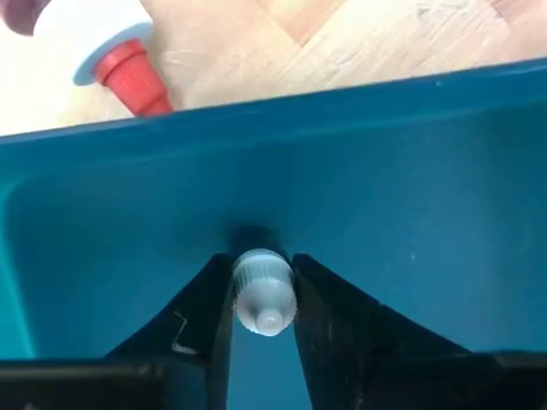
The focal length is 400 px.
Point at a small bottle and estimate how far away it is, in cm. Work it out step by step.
Pixel: (264, 294)
Opposite edges: (263, 248), (266, 335)
Apparent span = sqrt((266 - 263)^2 + (335 - 248)^2) = 87 px
True span: about 2.1 cm
Depth = focal length * true span / apparent span = 400 * 2.1 / 87 = 9.7 cm
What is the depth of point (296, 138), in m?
0.124
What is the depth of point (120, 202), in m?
0.128
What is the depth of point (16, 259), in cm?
13.1
